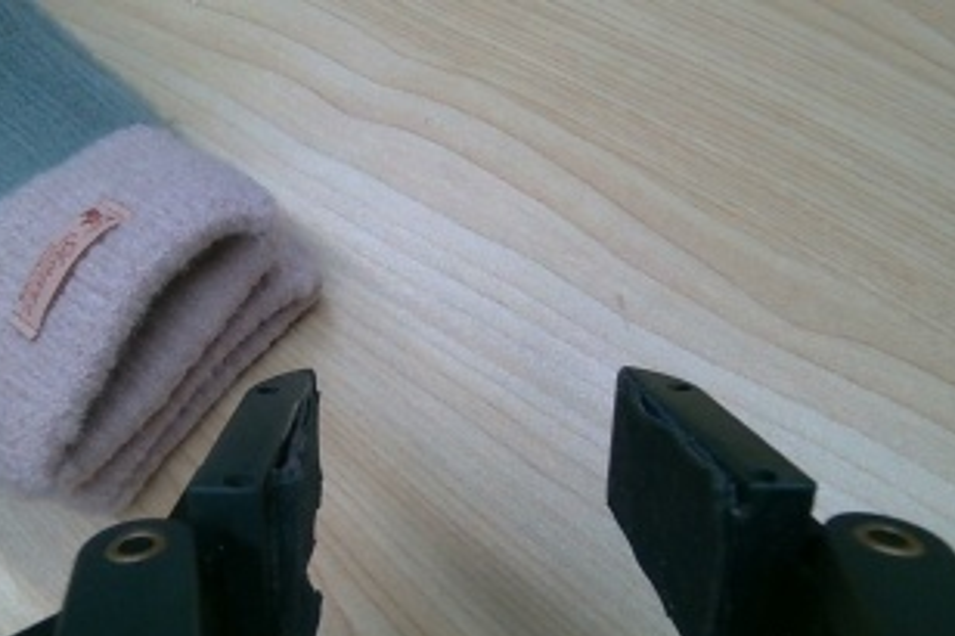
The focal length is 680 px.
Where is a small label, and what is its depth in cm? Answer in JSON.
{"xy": [106, 215], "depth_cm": 13.5}
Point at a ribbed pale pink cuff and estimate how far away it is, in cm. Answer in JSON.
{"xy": [63, 407], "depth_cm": 12.6}
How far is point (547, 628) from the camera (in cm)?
13.7
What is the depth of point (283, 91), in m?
0.199
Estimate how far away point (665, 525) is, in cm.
8.5
